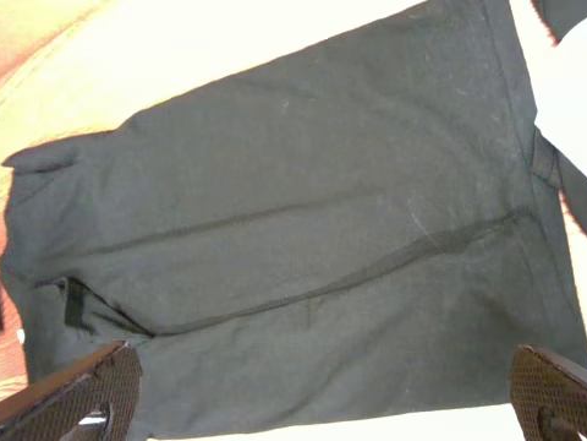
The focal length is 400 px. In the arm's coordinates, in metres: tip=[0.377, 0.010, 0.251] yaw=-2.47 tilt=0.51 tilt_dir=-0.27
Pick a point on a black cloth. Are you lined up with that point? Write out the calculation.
Black cloth: at (299, 233)
Spot straight below the gripper: (419, 254)
Offset right in the picture ≈ -0.113 m
Offset up in the picture ≈ 0.015 m
Picture right, in the arm's axes = (cos(yaw), sin(yaw)) = (cos(-2.47), sin(-2.47)) = (-0.783, -0.622)
Picture up, in the arm's axes = (-sin(yaw), cos(yaw)) = (0.622, -0.783)
Move = offset right * picture right + offset up * picture up = -0.113 * (-0.783, -0.622) + 0.015 * (0.622, -0.783) = (0.098, 0.059) m
Goal = tip + move = (0.377, 0.010) + (0.098, 0.059) = (0.475, 0.069) m
Length of the move = sqrt(0.098^2 + 0.059^2) = 0.114 m
Lined up (within 0.02 m)? 0.114 >= 0.02, so no
